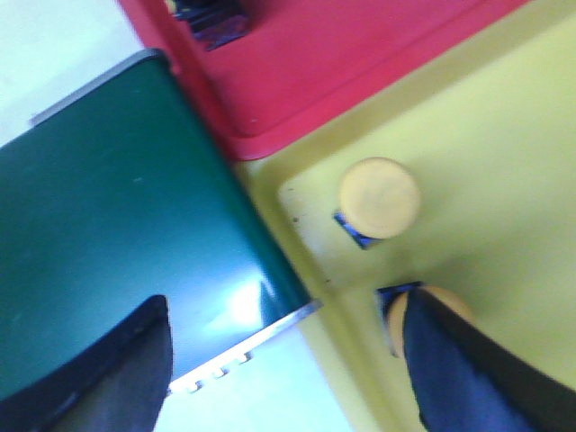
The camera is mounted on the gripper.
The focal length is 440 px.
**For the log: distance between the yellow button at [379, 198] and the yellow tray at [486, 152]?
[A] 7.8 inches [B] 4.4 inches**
B

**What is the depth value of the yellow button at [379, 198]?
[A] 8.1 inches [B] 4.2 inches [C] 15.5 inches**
A

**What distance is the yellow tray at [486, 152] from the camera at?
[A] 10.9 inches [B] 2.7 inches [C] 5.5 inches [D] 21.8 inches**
A

